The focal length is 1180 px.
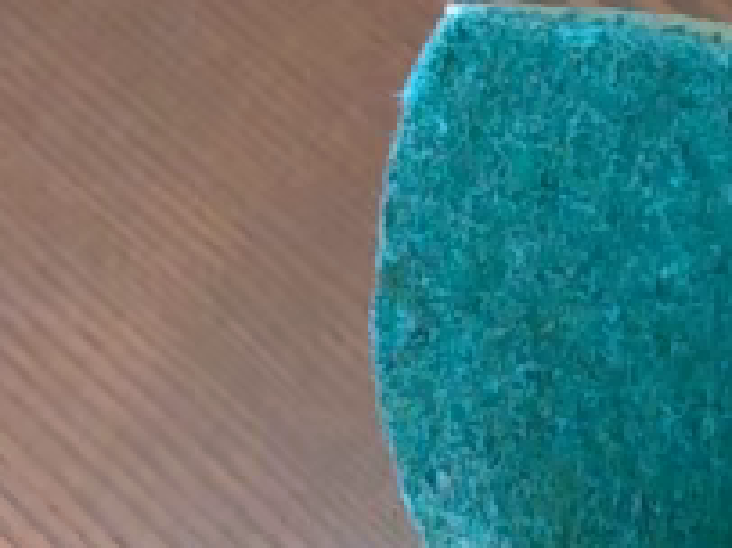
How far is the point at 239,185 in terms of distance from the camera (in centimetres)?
30.5

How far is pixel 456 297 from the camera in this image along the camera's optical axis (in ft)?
0.297

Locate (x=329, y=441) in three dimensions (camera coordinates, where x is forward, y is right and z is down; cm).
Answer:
(28.3, -0.7, 3.9)

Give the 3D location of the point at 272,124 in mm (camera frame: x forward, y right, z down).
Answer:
(305, -21, -36)

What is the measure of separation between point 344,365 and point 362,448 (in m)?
0.020

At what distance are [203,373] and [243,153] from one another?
5.5 centimetres

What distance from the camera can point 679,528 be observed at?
7.9 cm

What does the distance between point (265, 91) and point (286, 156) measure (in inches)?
0.71

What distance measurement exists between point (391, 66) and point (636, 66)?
0.210 meters

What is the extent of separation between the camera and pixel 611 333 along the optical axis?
0.084 metres

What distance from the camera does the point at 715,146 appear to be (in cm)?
8.5

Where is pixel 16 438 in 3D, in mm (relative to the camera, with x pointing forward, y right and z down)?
(312, -82, 41)

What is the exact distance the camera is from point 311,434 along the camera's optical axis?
0.285 m

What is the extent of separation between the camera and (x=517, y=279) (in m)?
0.088

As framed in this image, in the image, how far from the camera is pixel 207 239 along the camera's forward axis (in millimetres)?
305

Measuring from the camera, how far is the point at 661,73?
88 mm

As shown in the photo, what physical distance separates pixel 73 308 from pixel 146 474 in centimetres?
4.6
